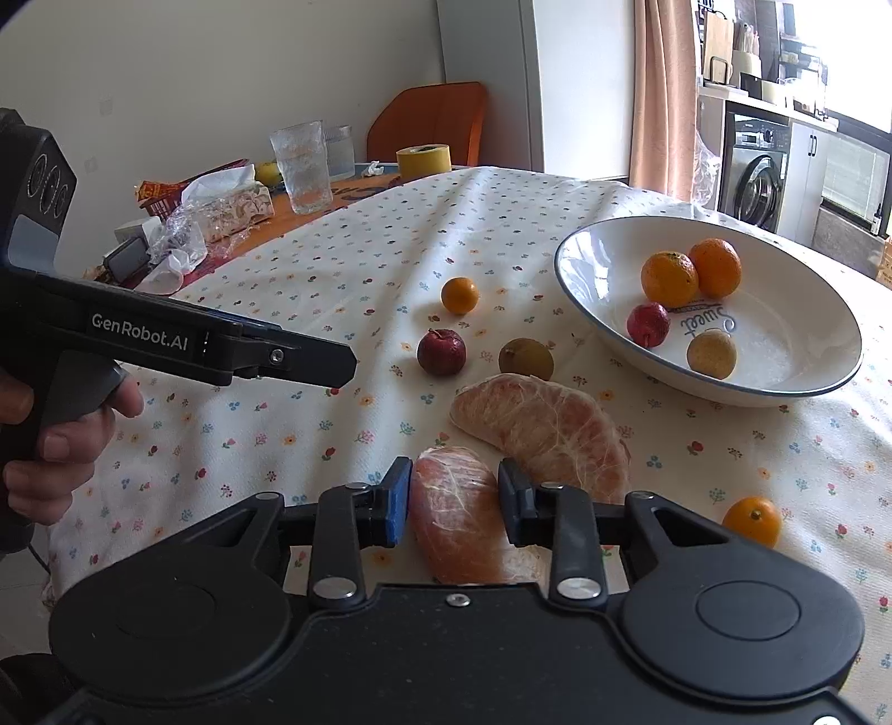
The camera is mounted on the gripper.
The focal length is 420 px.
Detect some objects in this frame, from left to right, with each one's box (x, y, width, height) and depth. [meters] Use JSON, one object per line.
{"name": "clear glass cup", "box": [270, 121, 63, 93], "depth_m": 0.475}
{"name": "clear glass cup", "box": [323, 125, 32, 57], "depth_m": 0.660}
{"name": "orange chair", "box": [366, 82, 121, 84], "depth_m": 1.048}
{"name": "yellow tape roll", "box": [396, 144, 56, 38], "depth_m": 0.552}
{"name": "red round fruit", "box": [417, 330, 49, 46], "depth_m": 0.217}
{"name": "brown round fruit", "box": [441, 277, 38, 38], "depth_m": 0.264}
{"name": "brown round fruit", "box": [498, 338, 56, 43], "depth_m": 0.200}
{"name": "white bowl", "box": [555, 216, 307, 191], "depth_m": 0.205}
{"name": "red round fruit", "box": [627, 302, 44, 47], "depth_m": 0.208}
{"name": "brown round fruit", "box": [641, 251, 58, 57], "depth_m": 0.232}
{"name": "brown round fruit", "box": [686, 328, 51, 52], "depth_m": 0.183}
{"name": "brown round fruit", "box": [689, 238, 53, 61], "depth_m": 0.231}
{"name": "washing machine", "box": [718, 109, 73, 123], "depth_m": 1.206}
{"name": "brown round fruit", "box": [722, 496, 60, 52], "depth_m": 0.115}

